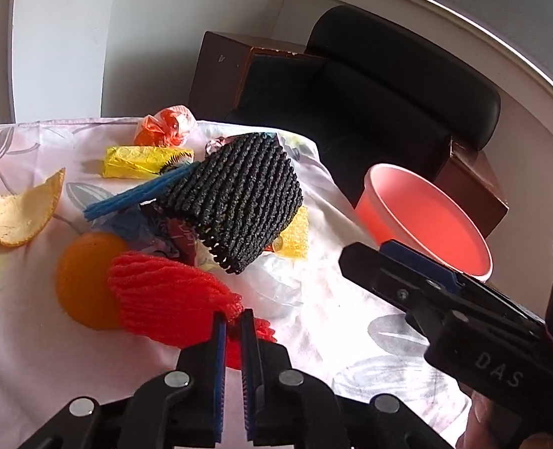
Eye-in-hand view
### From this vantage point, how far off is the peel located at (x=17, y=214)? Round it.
19 centimetres

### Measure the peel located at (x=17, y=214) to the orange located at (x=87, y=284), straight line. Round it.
11 centimetres

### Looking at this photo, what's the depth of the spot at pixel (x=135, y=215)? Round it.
22 centimetres

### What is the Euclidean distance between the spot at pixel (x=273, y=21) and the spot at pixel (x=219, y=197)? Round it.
163 centimetres

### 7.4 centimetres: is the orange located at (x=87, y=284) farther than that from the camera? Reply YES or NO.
YES

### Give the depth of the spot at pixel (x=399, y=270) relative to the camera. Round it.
13 centimetres

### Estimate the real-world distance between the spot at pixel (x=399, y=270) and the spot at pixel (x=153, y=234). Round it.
16 centimetres

